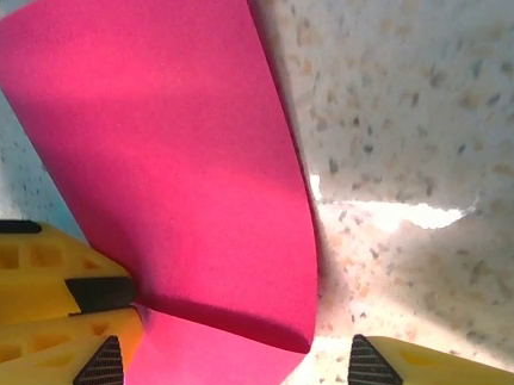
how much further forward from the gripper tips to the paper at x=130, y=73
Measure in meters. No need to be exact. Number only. 0.05
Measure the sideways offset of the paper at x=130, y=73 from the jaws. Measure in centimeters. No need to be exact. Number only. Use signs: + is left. +3
